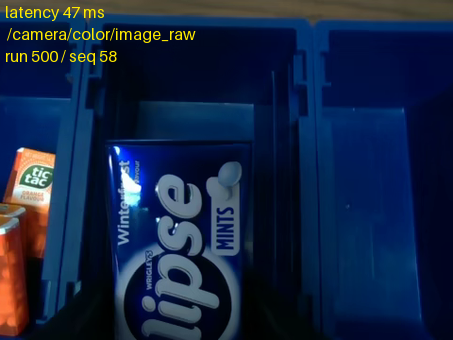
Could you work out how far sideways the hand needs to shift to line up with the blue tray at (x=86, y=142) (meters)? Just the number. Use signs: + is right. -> -0.042
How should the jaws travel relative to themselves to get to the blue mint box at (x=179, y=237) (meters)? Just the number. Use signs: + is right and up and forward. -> (-0.001, 0.027, -0.017)
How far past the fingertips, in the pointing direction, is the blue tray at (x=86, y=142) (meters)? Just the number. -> 0.044
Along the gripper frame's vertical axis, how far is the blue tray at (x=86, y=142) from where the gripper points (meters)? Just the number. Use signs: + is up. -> 0.025
